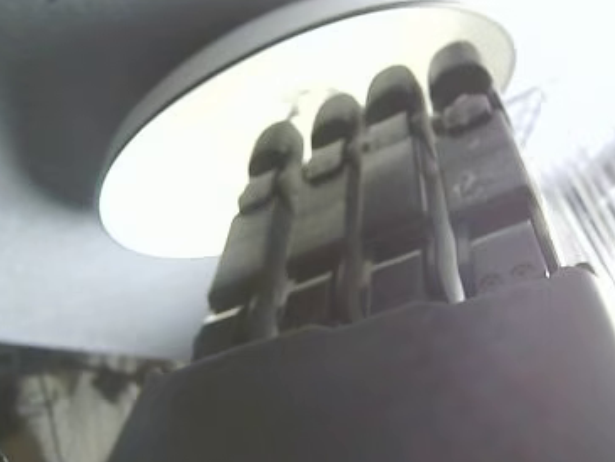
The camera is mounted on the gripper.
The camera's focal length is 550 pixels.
1. What distance is there between pixel <7, 164> and pixel <93, 44>? (in centimetres) Tell me briefly.
Close to 7 centimetres.
2. I need the actual distance from pixel <66, 42> to pixel <2, 152>, not the on-screen one. (in centimetres) Tell me briefly.
That's roughly 6 centimetres.
3. Which of these is closer to the viewer: pixel <7, 164> or pixel <93, 44>? Tell me briefly.
Should be pixel <93, 44>.
4. Which would the camera see as farther away: pixel <86, 238> or pixel <37, 64>? Tell me briefly.
The farther one is pixel <86, 238>.
